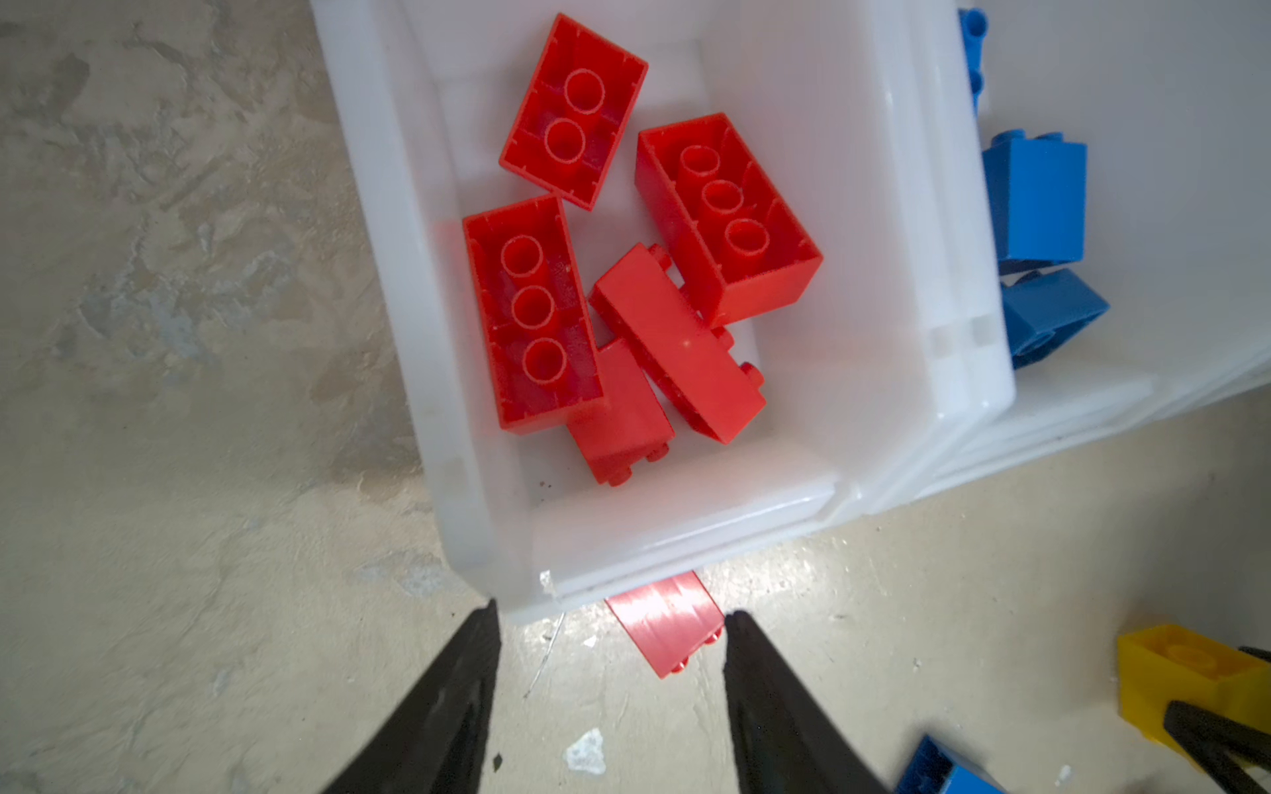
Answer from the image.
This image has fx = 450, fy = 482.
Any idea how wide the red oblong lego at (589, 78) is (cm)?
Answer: I'd say 3.2 cm.
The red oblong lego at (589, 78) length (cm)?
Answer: Approximately 4.8 cm.
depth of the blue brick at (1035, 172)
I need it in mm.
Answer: The camera is 154 mm from the blue brick at (1035, 172).
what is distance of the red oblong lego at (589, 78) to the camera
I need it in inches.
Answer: 5.6 in from the camera.
